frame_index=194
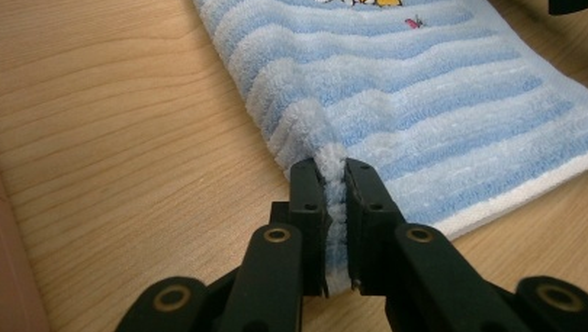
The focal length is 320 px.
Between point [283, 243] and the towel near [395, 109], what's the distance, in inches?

Best guess: 3.2 in.

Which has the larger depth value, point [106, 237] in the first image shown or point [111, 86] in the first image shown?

Point [111, 86] in the first image shown.

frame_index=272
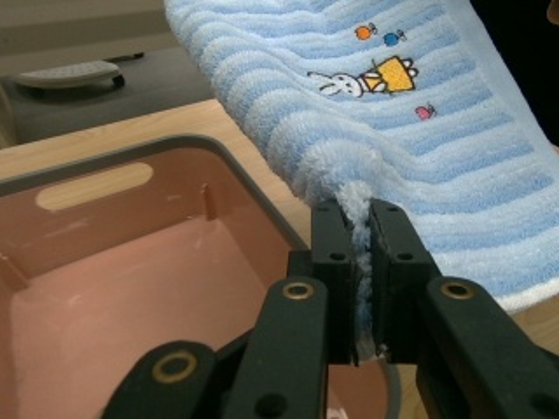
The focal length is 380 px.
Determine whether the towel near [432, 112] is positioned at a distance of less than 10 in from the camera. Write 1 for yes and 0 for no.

1

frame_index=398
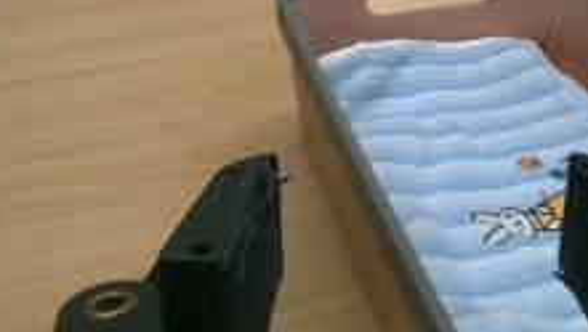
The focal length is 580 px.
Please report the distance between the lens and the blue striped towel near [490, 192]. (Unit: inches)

10.3 in.

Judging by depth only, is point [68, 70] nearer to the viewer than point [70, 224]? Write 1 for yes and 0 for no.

0

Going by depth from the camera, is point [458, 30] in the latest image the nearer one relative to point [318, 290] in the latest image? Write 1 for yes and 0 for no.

0

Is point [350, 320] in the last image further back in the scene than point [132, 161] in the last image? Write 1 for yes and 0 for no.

0

